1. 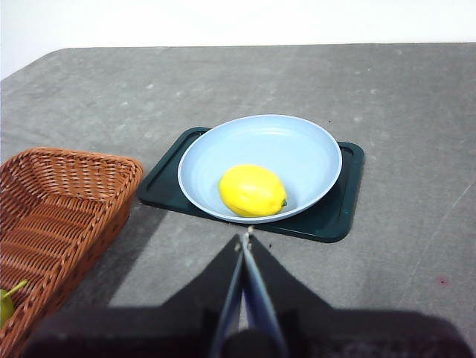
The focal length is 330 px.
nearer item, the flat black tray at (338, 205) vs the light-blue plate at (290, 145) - The flat black tray.
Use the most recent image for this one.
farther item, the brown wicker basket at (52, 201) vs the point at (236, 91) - The point at (236, 91).
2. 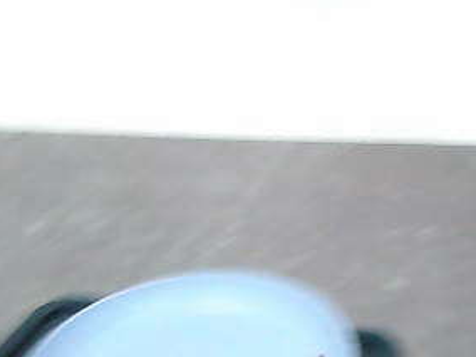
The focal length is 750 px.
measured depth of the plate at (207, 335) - 19.6 inches.
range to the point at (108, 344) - 19.3 inches.
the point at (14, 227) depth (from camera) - 27.3 inches.
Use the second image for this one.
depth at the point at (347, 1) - 29.4 inches.
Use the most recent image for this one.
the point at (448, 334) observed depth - 19.4 inches.
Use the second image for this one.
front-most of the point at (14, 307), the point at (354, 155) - The point at (14, 307).
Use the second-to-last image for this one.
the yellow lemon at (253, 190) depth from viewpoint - 13.3 inches.
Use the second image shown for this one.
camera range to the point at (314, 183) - 28.2 inches.
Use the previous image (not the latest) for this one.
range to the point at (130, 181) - 14.2 inches.
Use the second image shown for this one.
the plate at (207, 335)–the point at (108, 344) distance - 2.5 inches.
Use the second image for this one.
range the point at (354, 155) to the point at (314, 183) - 3.0 inches.
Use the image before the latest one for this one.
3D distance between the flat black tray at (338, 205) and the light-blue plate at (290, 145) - 4.5 inches.
